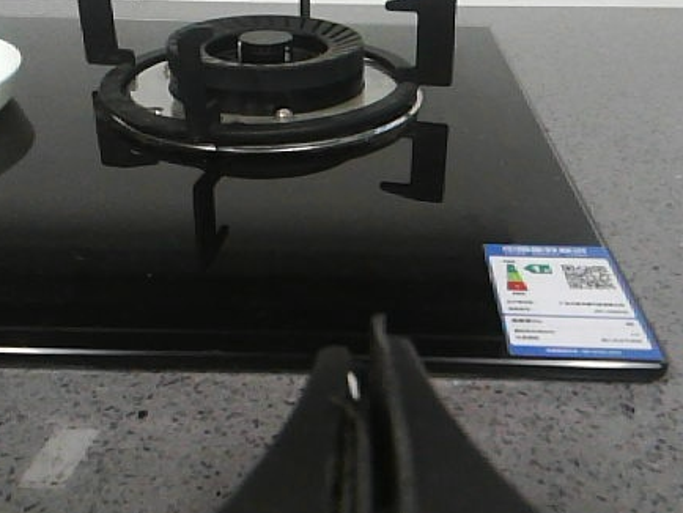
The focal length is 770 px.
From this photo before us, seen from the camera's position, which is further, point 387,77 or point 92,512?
point 387,77

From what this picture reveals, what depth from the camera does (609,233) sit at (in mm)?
313

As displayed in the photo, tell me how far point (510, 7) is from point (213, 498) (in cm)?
56.9

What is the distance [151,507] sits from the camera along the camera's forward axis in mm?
196

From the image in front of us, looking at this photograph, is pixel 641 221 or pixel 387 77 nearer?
pixel 641 221

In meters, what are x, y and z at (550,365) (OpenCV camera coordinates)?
(0.061, 0.032, 0.232)

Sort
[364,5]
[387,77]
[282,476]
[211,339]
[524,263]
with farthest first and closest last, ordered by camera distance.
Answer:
1. [364,5]
2. [387,77]
3. [524,263]
4. [211,339]
5. [282,476]

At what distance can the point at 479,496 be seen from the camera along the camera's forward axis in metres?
0.08

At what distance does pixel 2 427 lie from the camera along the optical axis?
0.717 ft

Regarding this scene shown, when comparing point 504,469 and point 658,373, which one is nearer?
point 504,469

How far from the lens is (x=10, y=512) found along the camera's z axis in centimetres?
19.5

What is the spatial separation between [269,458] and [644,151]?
0.35 metres

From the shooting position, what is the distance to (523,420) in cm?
22.0

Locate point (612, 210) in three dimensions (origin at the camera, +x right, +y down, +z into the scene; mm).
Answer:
(116, -20, 330)

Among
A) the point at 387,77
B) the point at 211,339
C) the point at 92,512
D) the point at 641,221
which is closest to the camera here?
the point at 92,512

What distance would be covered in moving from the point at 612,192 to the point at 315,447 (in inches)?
11.50

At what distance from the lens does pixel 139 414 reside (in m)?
0.22

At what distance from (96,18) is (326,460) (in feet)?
1.35

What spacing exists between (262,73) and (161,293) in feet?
0.51

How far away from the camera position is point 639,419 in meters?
0.22

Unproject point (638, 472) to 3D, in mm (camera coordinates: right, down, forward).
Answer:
(76, 55, 205)

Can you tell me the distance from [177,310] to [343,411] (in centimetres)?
17.2

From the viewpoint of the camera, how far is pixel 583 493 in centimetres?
19.9
